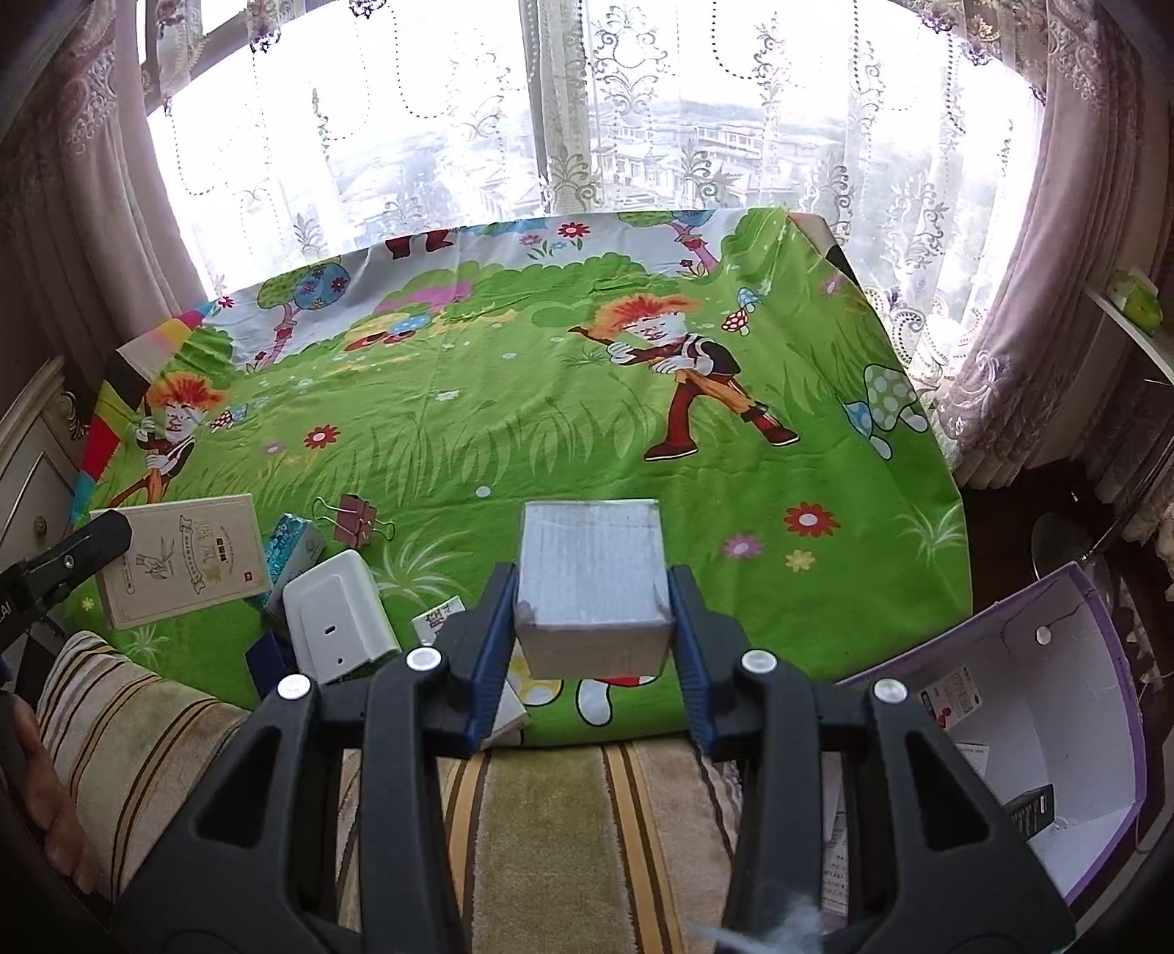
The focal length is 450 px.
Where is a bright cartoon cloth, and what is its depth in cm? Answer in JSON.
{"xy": [698, 362], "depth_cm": 39.2}
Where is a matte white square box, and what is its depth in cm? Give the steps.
Position in the image: (593, 614)
Opposite edges: (518, 591), (667, 588)
Span in pixels = sqrt((667 - 518)^2 + (591 - 588)^2) = 149 px
Actual span: about 3.7 cm
Depth = focal length * actual span / span in pixels = 450 * 3.7 / 149 = 11.2 cm
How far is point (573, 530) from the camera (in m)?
0.12
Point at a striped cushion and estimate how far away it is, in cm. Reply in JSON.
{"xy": [569, 829], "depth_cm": 12.4}
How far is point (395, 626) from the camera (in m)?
0.23
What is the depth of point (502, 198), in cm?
61.1
